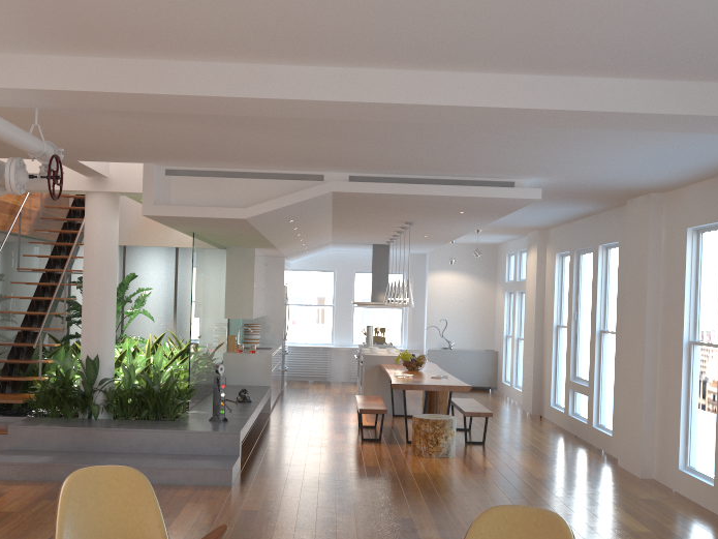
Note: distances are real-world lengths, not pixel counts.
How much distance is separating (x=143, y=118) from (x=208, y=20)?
1946 mm

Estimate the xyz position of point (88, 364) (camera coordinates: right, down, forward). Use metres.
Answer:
(-2.59, 0.91, 8.73)

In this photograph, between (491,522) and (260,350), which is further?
(260,350)

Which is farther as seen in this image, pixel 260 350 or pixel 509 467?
pixel 260 350

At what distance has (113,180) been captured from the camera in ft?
29.3

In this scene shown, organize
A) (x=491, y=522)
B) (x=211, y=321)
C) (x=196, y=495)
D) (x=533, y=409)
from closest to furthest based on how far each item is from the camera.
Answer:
1. (x=491, y=522)
2. (x=196, y=495)
3. (x=211, y=321)
4. (x=533, y=409)

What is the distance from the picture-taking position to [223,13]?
12.8ft

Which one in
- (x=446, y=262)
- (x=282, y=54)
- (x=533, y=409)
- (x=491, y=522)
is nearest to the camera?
(x=491, y=522)

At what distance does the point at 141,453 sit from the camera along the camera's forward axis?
324 inches

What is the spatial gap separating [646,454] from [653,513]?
5.06 feet

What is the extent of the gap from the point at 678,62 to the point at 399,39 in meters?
1.37

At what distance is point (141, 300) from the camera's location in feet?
41.1

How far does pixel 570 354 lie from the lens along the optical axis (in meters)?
11.8

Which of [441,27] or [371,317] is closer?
[441,27]

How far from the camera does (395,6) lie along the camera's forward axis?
374 cm

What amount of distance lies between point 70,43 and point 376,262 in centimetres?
1087

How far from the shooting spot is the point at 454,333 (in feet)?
56.7

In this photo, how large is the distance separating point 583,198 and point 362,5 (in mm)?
6003

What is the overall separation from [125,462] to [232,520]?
1.69 meters

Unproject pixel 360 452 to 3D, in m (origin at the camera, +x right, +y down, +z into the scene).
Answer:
(0.01, 1.93, 9.58)

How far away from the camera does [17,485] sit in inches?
292

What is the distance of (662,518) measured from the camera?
22.9 feet

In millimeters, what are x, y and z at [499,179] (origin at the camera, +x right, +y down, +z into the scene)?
(1229, -783, 8049)
